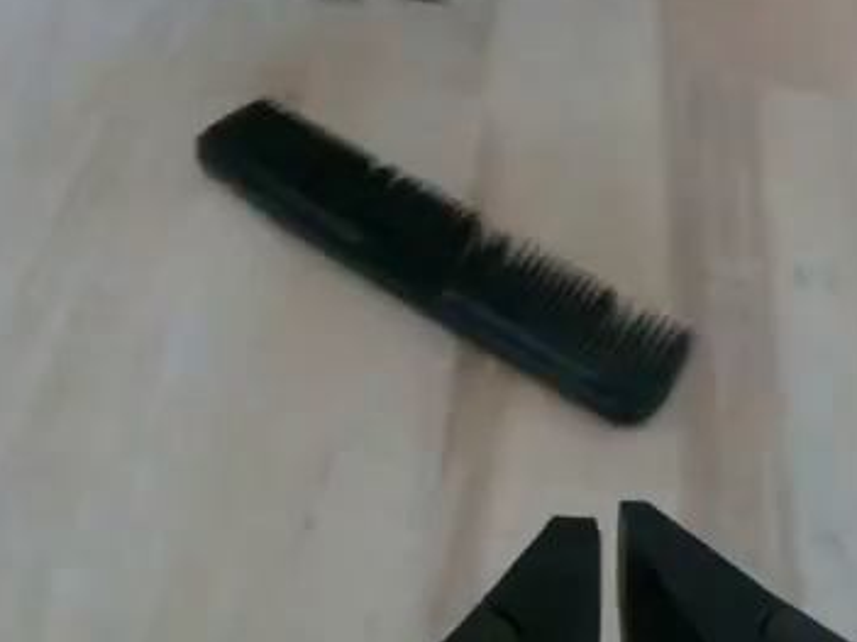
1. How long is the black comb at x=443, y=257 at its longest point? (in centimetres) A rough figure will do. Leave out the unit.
12
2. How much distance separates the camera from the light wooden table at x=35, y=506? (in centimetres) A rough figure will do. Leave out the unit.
14
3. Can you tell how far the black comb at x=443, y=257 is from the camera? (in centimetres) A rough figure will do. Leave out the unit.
17
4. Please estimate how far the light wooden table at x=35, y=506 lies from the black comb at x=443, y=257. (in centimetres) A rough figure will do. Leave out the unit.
9
